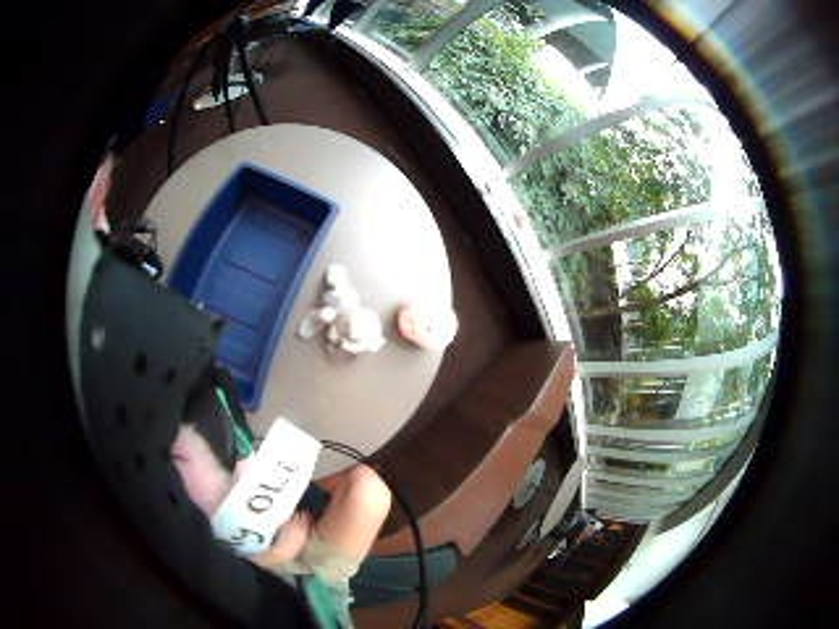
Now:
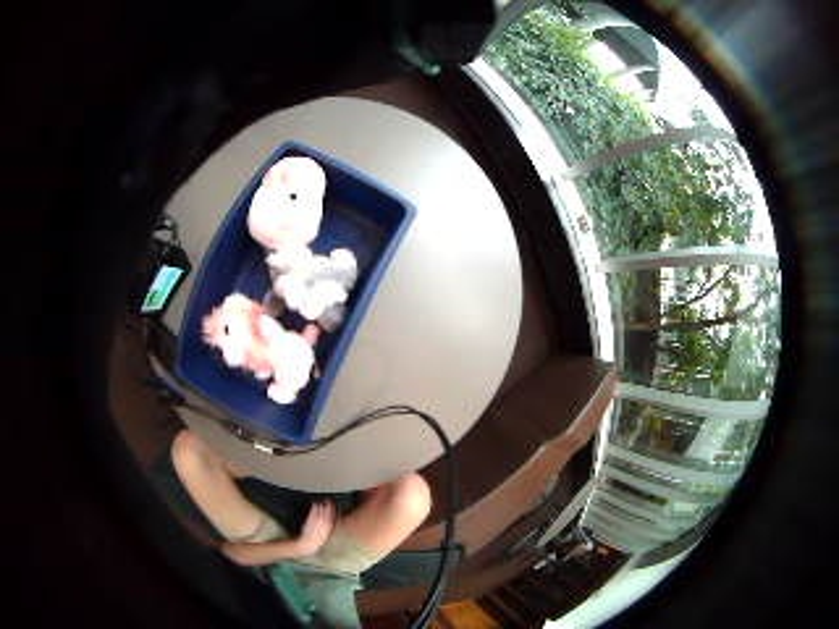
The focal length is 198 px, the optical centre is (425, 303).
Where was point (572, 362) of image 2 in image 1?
[527, 348]
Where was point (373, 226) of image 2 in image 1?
[309, 229]
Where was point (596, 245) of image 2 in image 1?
[535, 236]
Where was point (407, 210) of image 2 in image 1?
[331, 210]
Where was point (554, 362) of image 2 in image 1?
[511, 353]
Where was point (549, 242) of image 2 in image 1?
[488, 242]
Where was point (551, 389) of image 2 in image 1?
[510, 376]
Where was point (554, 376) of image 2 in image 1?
[511, 364]
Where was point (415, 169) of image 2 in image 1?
[345, 181]
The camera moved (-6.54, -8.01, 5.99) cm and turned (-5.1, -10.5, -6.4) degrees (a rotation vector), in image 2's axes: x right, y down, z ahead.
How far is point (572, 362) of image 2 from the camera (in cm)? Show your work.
Same point in image 1: (527, 348)
Lens distortion: too large to triangulate
Depth ≈ 103.0 cm
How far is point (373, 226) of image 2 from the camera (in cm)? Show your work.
Same point in image 1: (309, 229)
Lens distortion: too large to triangulate
Depth ≈ 33.5 cm
